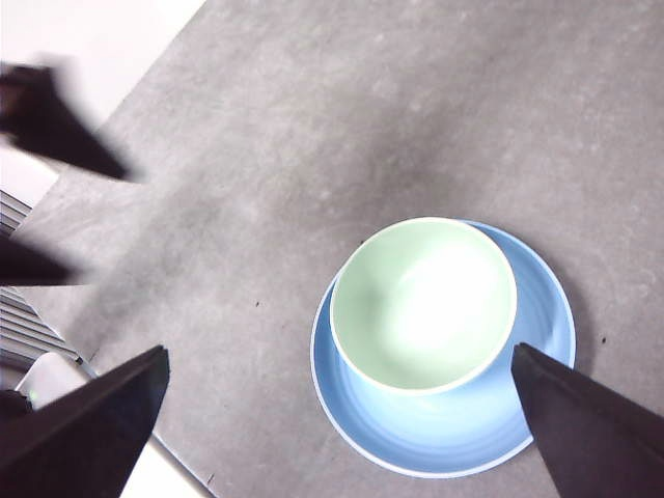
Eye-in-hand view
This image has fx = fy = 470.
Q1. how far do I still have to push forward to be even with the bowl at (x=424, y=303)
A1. Approx. 9.7 in.

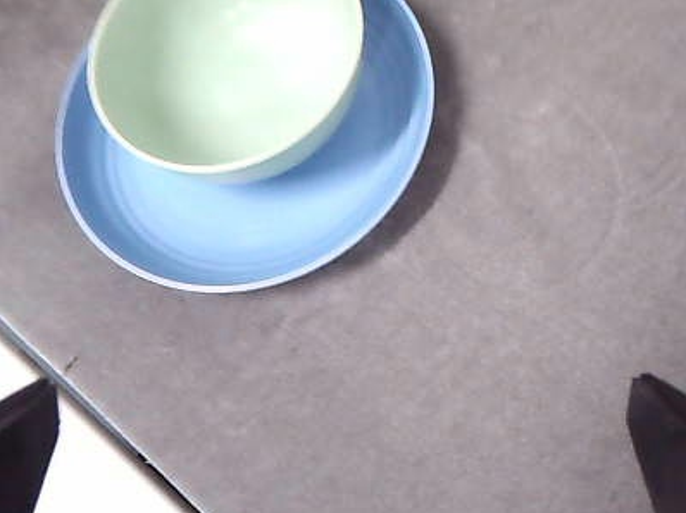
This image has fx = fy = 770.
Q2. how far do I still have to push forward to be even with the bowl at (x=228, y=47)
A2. Approx. 12.9 in.

